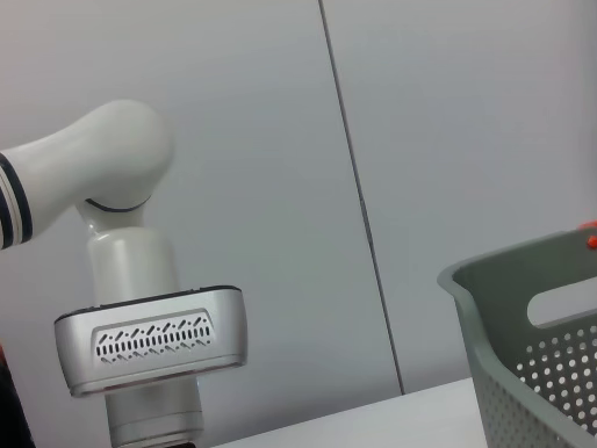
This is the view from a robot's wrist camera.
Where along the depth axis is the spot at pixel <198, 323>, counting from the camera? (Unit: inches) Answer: 16.3
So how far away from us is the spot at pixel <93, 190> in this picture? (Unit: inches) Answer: 17.4
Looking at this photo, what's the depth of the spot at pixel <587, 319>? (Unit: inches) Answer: 19.8
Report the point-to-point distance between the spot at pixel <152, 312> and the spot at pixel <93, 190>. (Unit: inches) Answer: 3.5
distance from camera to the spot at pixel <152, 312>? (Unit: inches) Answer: 16.3
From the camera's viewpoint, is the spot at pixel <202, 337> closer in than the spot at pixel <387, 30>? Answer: yes
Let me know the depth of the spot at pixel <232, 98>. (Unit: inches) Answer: 27.4
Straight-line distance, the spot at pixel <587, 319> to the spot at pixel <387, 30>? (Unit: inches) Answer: 13.6
